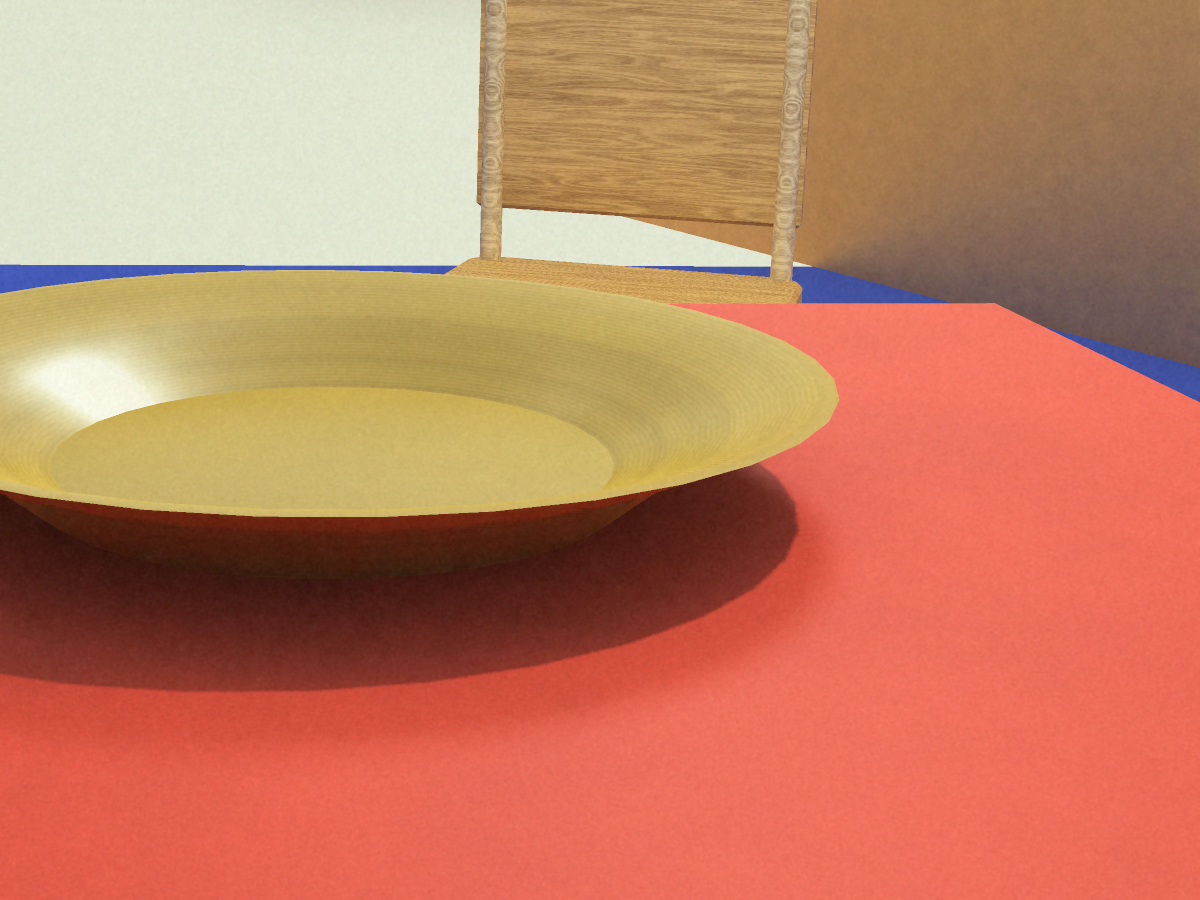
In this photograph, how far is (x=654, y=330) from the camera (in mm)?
337

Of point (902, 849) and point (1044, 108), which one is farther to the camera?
point (1044, 108)

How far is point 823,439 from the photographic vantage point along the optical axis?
0.331 metres

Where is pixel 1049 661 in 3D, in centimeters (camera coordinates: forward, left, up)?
(23.2, -5.7, -2.7)

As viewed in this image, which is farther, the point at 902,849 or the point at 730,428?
the point at 730,428

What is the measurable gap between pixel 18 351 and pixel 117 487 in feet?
0.181

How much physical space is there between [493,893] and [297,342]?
191 millimetres

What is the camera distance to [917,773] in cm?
19.9

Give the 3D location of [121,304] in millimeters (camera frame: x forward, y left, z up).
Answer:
(340, 90, 27)

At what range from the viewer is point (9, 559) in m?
0.252

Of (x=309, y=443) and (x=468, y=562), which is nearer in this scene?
(x=468, y=562)

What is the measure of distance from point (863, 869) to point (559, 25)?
2.173m

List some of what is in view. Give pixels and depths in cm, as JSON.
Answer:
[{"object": "plate", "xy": [373, 415], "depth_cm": 31.8}]

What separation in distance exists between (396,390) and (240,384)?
1.12 inches

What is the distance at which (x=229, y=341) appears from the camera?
0.341 metres

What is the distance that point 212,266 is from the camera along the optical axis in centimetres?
470.2

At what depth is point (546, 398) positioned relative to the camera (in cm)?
32.8

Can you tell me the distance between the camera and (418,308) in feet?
1.166
